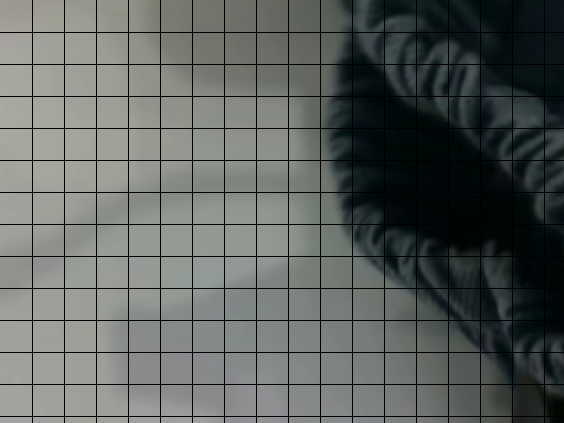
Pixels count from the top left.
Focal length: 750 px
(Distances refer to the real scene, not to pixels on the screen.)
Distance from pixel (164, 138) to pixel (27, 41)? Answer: Estimated: 37 mm.
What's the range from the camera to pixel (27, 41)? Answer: Maybe 177 mm.
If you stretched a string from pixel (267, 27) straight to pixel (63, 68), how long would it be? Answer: I'd say 47 mm.
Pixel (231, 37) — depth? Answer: Its depth is about 177 mm.
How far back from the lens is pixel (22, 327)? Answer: Pixel (22, 327) sits about 179 mm away.
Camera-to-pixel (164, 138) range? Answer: Estimated at 177 mm.
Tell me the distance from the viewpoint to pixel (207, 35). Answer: Approximately 177 mm.
